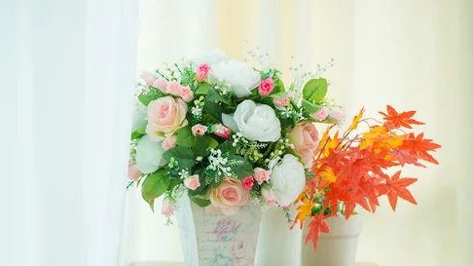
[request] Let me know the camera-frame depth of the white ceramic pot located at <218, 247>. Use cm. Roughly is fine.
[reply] 154 cm
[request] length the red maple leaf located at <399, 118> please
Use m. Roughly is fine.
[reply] 0.07 m
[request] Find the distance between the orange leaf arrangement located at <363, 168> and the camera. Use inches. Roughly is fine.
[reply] 59 in
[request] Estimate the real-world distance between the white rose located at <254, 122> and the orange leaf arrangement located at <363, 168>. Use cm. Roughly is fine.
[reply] 17 cm
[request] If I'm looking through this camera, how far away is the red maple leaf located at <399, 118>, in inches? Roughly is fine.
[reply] 62 in
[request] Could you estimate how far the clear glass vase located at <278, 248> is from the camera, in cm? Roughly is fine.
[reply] 162 cm
